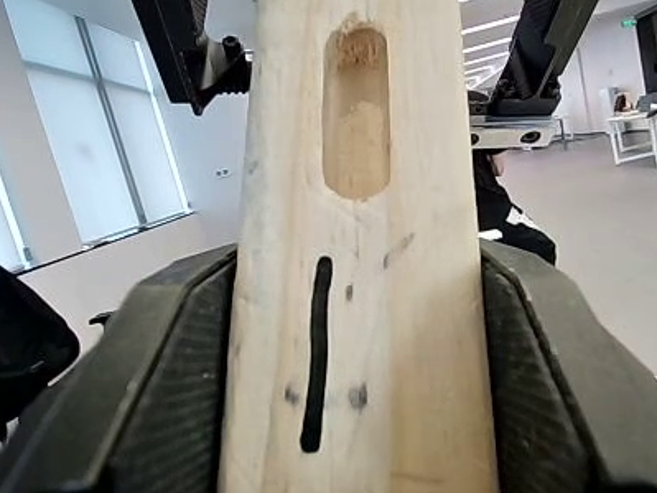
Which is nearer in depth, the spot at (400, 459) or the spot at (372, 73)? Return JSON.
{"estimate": "spot at (400, 459)"}
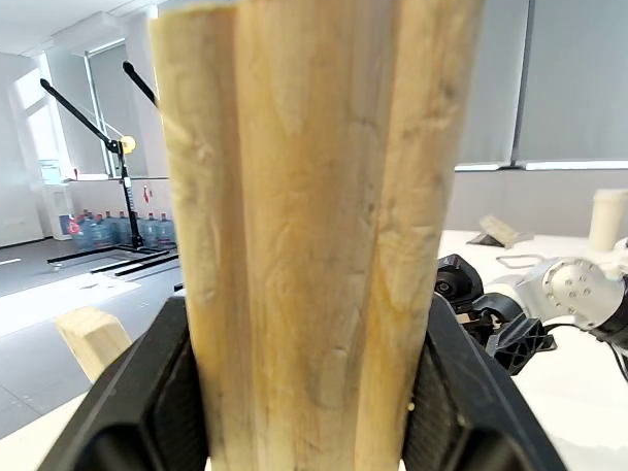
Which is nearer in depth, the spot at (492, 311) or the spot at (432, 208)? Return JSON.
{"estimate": "spot at (432, 208)"}
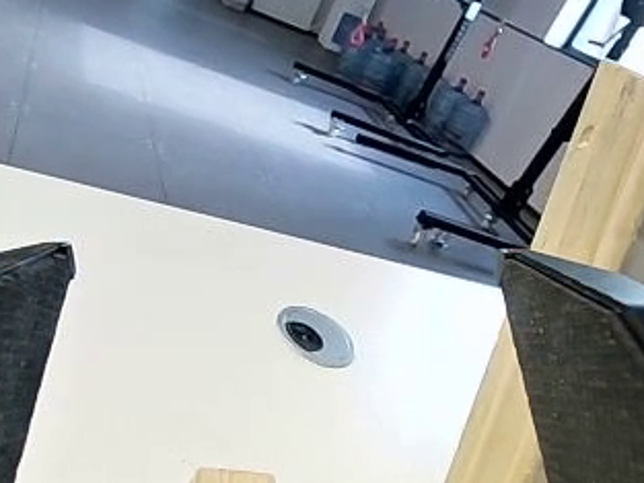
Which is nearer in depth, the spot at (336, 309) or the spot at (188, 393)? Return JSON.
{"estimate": "spot at (188, 393)"}
